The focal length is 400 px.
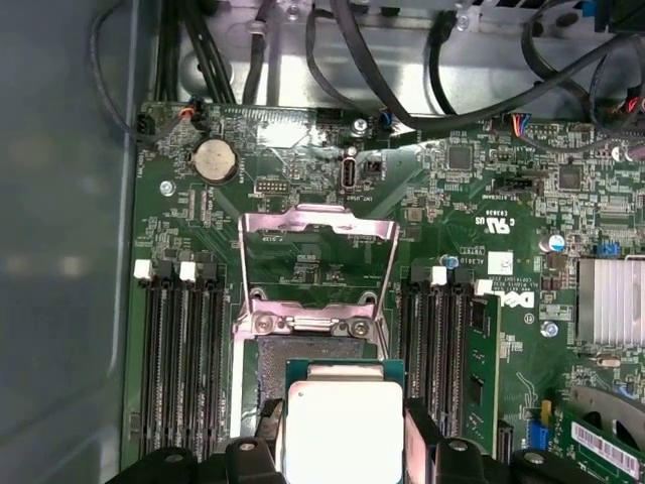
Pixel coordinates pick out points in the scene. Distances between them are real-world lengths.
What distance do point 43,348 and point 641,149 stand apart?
0.942 ft

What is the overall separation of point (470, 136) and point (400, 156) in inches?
1.50

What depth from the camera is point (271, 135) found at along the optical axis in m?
0.202

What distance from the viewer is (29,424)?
13.2 cm

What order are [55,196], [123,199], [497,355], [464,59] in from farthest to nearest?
[464,59] > [123,199] > [497,355] > [55,196]

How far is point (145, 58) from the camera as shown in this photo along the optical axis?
0.680 feet

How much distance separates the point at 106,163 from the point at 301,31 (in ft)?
0.410

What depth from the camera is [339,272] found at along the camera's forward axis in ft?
0.658

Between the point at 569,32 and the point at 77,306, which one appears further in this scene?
the point at 569,32

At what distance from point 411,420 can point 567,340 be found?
0.119 meters

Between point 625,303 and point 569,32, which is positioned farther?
point 569,32

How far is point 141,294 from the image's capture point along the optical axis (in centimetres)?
19.4

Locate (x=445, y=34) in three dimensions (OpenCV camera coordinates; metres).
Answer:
(0.067, -0.114, 0.212)

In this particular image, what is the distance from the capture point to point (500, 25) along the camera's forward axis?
0.221 m

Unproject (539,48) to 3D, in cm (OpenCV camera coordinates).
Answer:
(12.3, -11.2, 22.2)

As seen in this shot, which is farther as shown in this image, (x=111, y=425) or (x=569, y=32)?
(x=569, y=32)

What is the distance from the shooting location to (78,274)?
0.517 ft

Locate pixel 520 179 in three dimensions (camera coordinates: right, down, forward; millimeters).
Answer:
(98, -33, 195)

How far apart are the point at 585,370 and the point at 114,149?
0.255 metres

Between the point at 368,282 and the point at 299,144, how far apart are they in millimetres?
78

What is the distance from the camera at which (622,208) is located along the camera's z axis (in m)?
0.206

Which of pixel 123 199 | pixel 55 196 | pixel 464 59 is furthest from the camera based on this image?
pixel 464 59

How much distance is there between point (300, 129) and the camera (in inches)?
7.97
